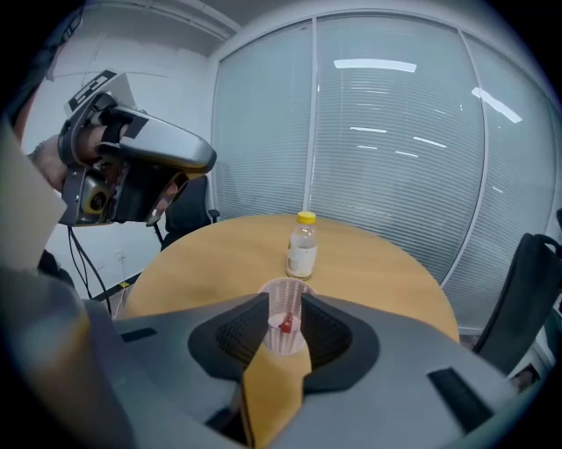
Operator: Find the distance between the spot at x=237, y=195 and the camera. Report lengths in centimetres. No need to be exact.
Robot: 125 centimetres
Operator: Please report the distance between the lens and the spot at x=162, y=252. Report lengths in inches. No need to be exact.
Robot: 15 inches
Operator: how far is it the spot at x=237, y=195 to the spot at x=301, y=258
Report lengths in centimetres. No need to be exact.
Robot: 113 centimetres
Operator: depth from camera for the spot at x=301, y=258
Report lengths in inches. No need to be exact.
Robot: 12 inches
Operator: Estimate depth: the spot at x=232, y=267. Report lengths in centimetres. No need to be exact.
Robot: 37 centimetres
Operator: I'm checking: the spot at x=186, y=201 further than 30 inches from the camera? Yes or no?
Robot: Yes
